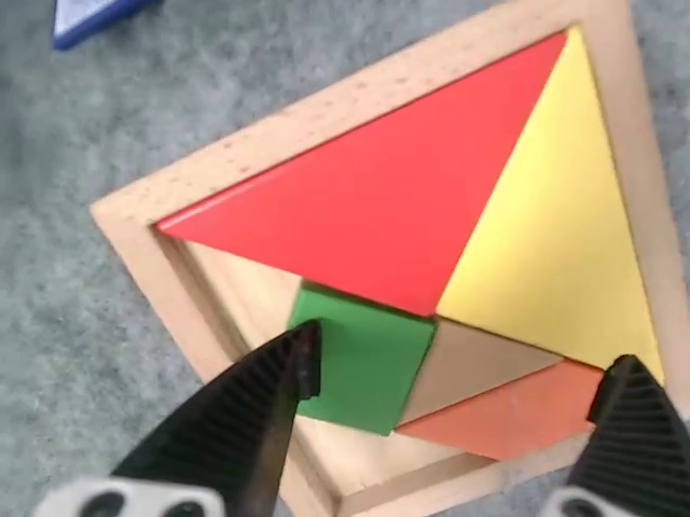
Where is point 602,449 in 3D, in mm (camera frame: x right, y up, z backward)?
(45, -34, -84)

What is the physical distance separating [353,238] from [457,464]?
0.080m

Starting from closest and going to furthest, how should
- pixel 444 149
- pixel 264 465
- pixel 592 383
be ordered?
pixel 264 465
pixel 444 149
pixel 592 383

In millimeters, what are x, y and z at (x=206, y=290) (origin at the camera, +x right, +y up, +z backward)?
(-34, -10, -125)

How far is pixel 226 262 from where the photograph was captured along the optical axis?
0.123 m

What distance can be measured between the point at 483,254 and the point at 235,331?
0.066 metres

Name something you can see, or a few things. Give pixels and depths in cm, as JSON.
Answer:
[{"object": "tray", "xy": [323, 126], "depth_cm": 10.4}]

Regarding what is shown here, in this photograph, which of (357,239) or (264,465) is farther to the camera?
(357,239)

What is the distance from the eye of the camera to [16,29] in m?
0.104

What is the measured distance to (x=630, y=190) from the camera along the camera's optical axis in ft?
0.369

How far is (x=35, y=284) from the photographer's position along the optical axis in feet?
0.406

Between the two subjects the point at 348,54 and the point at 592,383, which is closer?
the point at 348,54

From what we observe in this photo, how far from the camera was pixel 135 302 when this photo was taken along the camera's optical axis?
12.7 cm

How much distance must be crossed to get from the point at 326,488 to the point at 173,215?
94 millimetres

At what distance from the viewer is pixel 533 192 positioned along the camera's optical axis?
112mm

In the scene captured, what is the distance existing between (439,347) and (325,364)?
30mm

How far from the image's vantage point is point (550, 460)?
0.473ft

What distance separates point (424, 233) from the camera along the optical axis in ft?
0.377
